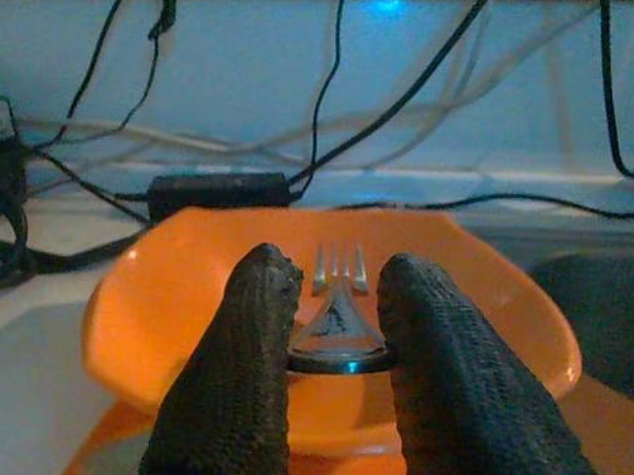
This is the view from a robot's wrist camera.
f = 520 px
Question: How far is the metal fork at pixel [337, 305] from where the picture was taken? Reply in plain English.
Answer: From the lens, the metal fork at pixel [337, 305] is about 12.2 cm away.

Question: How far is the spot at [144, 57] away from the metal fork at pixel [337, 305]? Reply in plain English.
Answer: Measured in 3D, the distance from the spot at [144, 57] to the metal fork at pixel [337, 305] is 44.1 cm.

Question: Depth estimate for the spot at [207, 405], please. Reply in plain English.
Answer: In camera coordinates, the spot at [207, 405] has a depth of 6.2 cm.

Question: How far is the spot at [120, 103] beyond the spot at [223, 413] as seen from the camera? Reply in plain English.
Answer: The range offset of the spot at [120, 103] beyond the spot at [223, 413] is 43.9 cm.

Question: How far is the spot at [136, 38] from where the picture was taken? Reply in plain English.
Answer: Seen from the camera, the spot at [136, 38] lies at a depth of 47.6 cm.

